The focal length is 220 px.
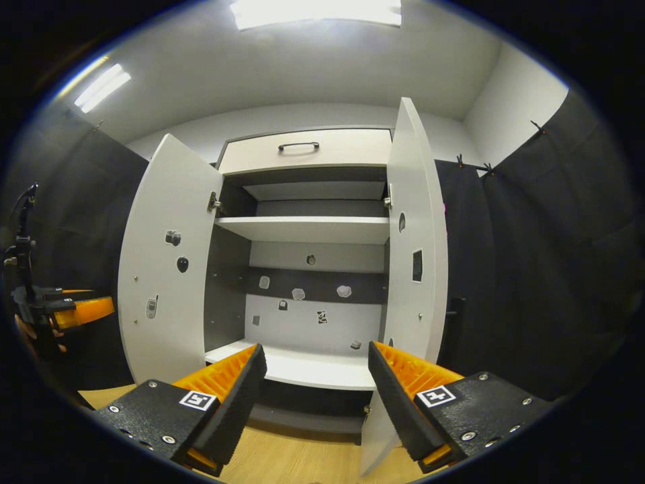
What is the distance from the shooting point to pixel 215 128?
197.7 cm

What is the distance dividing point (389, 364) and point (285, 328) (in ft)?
2.007

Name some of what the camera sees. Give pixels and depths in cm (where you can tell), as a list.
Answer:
- shoe cabinet [312,268]: 68.0 cm
- shelf [306,229]

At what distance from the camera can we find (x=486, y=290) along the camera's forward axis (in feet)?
2.170

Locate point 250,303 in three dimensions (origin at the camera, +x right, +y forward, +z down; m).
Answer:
(-0.244, 0.682, 0.239)

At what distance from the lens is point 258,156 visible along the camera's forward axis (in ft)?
1.514

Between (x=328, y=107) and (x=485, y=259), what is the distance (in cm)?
227.7

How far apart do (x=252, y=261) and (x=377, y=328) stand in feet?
1.585

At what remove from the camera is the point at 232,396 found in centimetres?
6.5

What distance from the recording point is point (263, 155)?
0.459 meters

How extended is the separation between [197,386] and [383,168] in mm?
458

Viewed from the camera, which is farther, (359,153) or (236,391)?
(359,153)

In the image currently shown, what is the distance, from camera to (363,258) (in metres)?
0.658

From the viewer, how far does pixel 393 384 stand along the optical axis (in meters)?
0.079

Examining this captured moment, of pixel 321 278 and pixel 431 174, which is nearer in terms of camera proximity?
pixel 431 174

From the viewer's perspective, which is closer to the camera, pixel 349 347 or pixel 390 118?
pixel 349 347

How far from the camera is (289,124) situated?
75.09 inches

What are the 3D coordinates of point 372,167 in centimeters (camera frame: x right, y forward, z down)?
(10.3, 40.9, -17.2)
